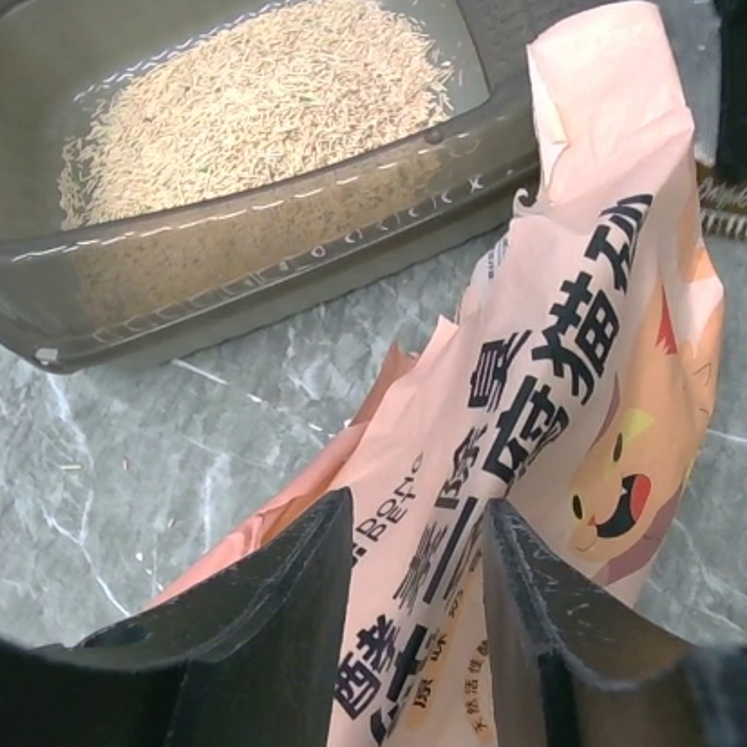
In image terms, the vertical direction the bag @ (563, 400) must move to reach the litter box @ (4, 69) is up.
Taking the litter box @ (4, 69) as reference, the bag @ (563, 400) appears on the right side in the photo.
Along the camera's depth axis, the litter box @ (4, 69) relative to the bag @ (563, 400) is farther.
